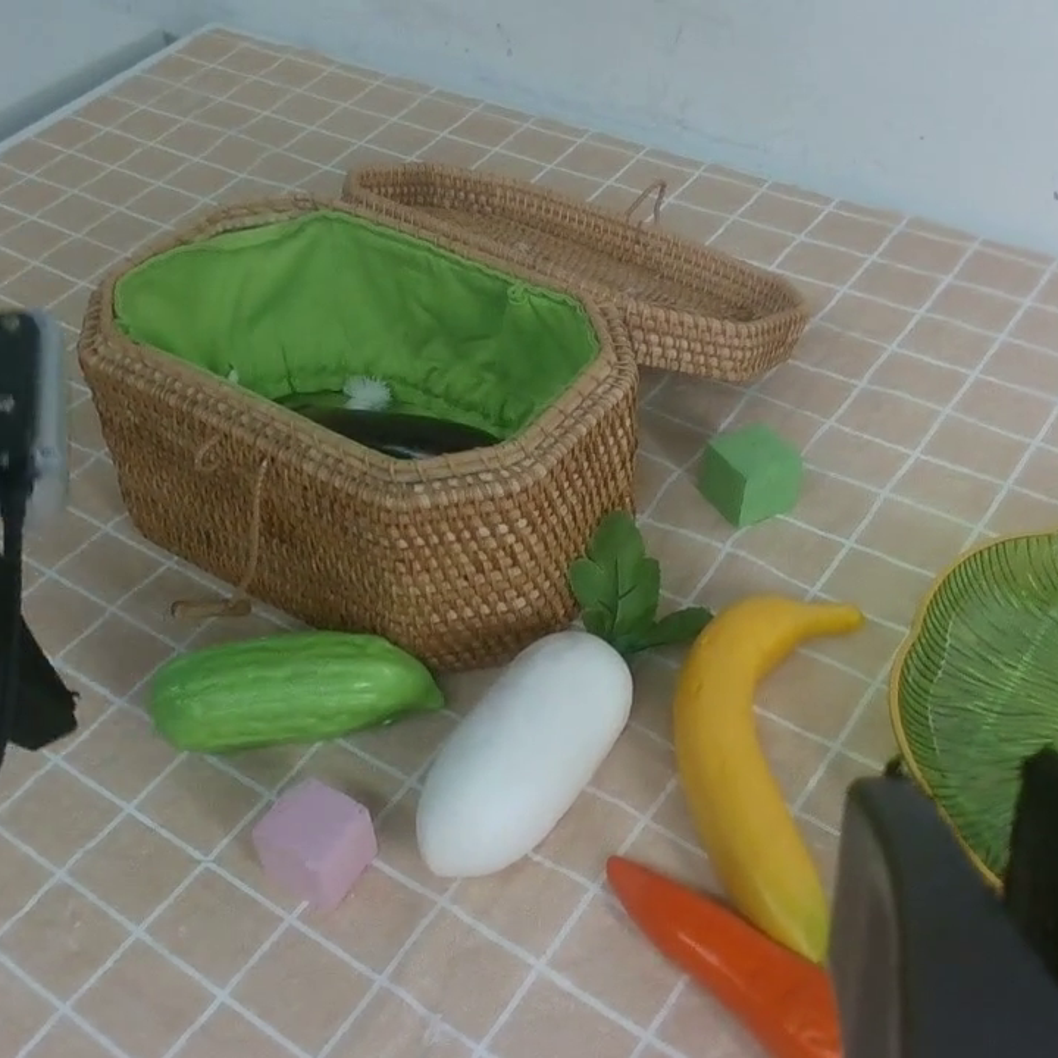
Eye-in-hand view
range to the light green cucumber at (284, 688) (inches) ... 23.2
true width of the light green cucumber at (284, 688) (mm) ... 50
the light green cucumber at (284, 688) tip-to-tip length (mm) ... 124
